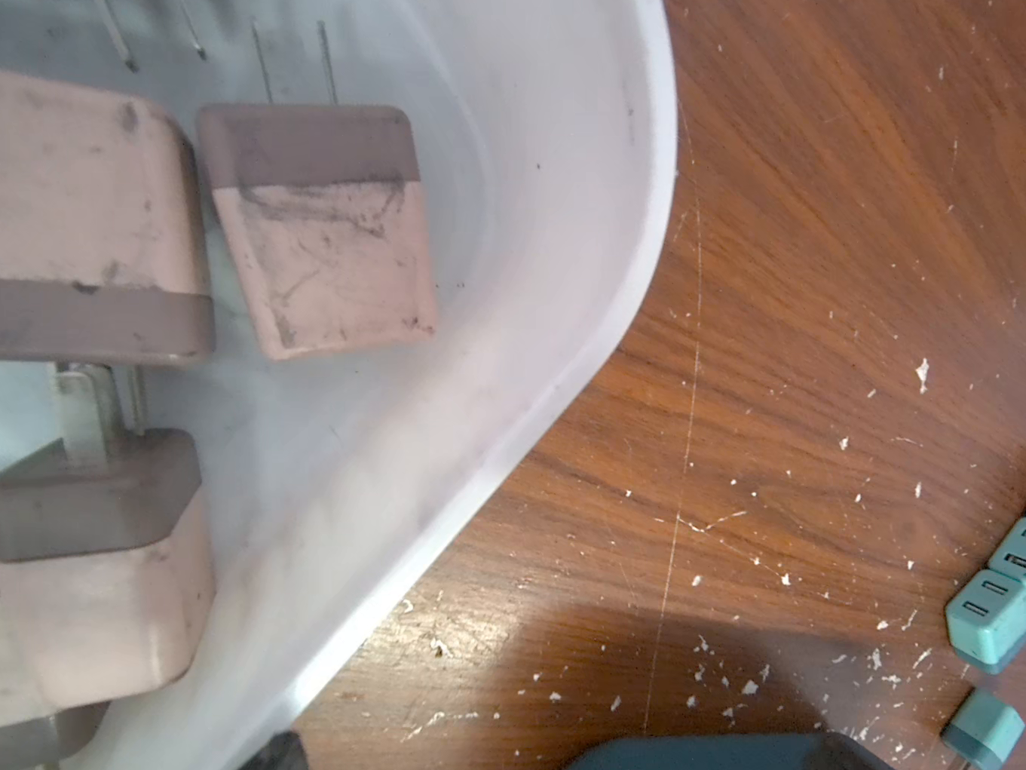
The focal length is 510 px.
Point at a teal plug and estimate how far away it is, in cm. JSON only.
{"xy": [989, 612], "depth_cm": 30.0}
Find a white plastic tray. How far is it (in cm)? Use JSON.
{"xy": [361, 452], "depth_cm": 13.8}
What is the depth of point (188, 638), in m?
0.110
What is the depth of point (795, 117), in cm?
17.8
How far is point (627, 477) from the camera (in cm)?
19.2
